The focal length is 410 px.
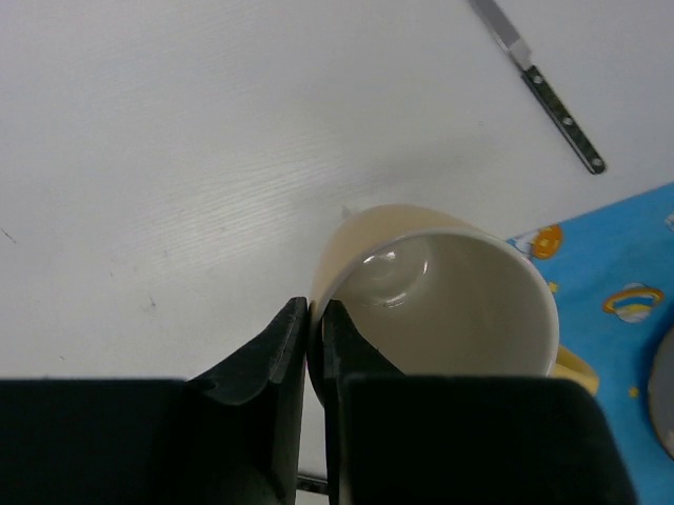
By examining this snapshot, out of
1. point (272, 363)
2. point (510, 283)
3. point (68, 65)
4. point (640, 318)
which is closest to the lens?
point (272, 363)

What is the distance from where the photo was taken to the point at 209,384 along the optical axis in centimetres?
7.1

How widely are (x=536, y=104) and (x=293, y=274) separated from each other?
261 millimetres

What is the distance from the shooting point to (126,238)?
0.354 meters

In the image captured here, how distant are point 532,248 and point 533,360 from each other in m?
0.265

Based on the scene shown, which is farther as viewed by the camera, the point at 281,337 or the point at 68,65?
the point at 68,65

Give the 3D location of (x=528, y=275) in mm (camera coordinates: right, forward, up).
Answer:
(63, 131, -5)

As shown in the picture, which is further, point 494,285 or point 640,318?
point 640,318

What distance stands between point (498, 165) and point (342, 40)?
0.173 metres

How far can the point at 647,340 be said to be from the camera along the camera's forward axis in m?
0.390

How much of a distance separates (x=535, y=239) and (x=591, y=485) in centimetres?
38.3

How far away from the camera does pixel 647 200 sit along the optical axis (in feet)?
1.224

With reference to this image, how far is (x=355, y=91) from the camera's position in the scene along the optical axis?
0.349 m

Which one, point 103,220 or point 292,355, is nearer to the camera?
point 292,355

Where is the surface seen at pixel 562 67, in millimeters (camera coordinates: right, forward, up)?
(201, 356, 167)

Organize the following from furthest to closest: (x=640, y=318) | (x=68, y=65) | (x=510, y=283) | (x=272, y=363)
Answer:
(x=640, y=318), (x=68, y=65), (x=510, y=283), (x=272, y=363)

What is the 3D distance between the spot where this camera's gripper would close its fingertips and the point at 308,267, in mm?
217

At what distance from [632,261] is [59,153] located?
1.702 ft

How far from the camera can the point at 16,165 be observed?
34.1 cm

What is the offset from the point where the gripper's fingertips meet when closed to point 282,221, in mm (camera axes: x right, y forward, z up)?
(-38, 210, 50)

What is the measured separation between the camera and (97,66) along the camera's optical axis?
0.335 metres

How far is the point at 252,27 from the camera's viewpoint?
338 mm

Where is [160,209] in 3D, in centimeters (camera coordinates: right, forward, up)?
(-14.8, 35.2, 4.2)

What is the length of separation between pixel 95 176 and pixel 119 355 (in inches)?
6.23

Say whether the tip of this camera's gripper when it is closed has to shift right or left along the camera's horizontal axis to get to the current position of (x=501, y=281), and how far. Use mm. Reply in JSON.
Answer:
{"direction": "right", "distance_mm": 68}

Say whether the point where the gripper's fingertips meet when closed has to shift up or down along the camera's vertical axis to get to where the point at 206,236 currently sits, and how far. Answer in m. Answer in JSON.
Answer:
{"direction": "up", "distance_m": 0.037}

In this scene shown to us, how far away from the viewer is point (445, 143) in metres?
0.359
